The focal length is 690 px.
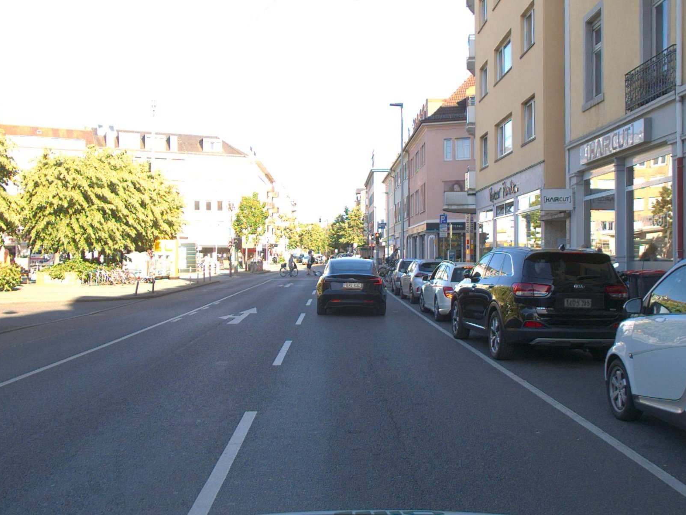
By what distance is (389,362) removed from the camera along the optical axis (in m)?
10.2

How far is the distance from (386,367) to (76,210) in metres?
28.7

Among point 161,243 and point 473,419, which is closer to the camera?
point 473,419

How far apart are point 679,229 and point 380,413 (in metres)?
9.80

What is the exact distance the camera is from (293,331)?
1435 cm

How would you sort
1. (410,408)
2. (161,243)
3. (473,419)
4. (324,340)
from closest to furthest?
(473,419) < (410,408) < (324,340) < (161,243)

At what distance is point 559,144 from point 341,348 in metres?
14.2

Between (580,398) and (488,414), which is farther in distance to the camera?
(580,398)

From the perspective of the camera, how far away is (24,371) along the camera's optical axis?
9590 mm

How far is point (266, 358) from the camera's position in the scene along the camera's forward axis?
10508 millimetres

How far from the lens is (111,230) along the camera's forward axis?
1414 inches

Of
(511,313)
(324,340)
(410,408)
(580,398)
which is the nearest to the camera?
(410,408)

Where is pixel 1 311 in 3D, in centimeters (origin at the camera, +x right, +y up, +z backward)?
(-1040, -156, -2123)

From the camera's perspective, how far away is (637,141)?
15505 millimetres

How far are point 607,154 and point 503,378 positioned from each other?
10230mm

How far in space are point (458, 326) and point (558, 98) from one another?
40.5 feet

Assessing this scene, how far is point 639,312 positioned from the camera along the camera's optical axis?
6079mm

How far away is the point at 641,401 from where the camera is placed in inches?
248

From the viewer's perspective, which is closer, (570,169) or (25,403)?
(25,403)

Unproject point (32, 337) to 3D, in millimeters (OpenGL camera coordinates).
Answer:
(-6378, -1567, -14328)

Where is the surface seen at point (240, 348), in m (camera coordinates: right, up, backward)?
(-1.74, -1.46, -11.74)

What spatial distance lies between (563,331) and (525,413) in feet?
10.6

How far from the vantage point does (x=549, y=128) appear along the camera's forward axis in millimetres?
22919
